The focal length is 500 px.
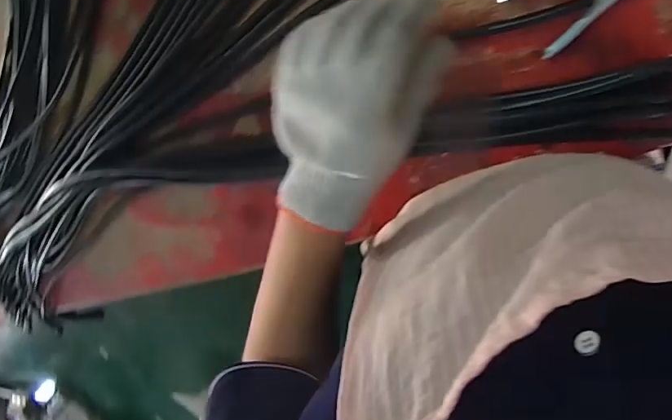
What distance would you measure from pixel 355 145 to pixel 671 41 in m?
0.249

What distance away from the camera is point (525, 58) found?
34.7 cm

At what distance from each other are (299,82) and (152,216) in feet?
1.214

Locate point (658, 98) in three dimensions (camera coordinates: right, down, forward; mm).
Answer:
(233, -78, 306)

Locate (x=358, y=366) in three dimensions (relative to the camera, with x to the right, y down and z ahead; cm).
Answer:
(0.8, 7.1, 22.2)

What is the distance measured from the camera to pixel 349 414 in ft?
0.662

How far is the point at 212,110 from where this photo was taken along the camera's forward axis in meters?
0.478

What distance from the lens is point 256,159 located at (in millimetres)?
494

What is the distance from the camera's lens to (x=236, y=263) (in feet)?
1.901

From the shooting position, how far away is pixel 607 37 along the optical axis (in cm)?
31.1

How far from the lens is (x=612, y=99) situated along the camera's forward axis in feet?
1.038

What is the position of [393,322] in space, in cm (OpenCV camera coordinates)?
(2.5, 5.2, 22.8)

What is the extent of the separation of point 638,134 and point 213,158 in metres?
0.401

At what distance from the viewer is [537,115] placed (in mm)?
339

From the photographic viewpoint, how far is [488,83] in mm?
363
